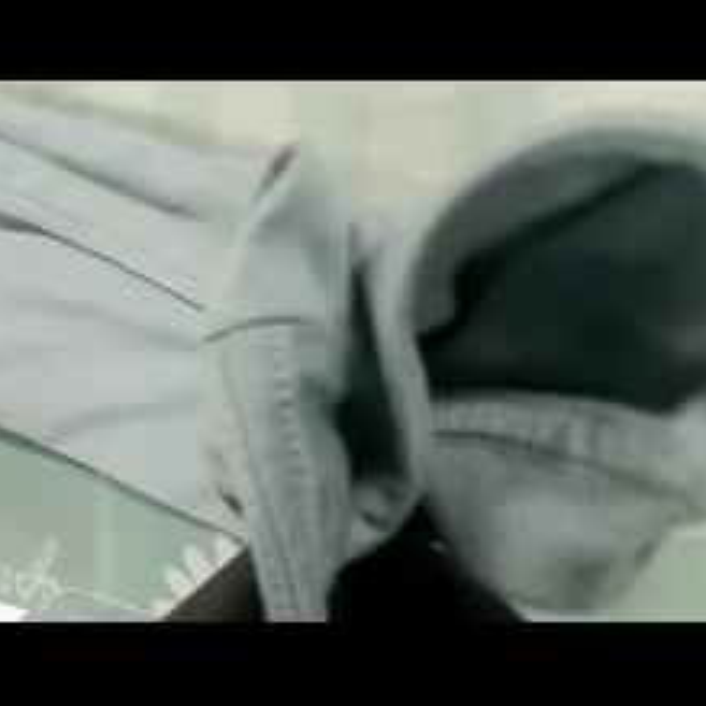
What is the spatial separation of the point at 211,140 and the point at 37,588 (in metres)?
0.277

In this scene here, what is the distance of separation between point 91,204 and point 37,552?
205 millimetres

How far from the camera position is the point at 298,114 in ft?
1.190

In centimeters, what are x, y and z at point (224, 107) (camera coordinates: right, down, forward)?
(-6.5, -12.2, 37.4)

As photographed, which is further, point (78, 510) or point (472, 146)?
point (78, 510)

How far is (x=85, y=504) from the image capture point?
0.410 metres

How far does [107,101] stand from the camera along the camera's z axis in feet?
1.287

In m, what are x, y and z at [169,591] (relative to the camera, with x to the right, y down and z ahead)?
(-0.102, 0.133, 0.399)

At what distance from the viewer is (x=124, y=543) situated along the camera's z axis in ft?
1.330

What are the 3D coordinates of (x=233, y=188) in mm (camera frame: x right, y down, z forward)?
(-60, -82, 370)

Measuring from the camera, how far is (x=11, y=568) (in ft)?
1.389

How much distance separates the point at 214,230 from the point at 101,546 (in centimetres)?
19.1

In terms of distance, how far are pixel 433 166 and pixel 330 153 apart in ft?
0.165

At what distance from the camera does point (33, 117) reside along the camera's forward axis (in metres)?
0.397

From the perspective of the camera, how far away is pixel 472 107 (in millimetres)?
340

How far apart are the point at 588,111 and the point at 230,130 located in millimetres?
167

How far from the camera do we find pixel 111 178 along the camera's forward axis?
0.390m

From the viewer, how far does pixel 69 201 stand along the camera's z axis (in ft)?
1.275

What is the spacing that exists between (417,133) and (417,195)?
27 mm
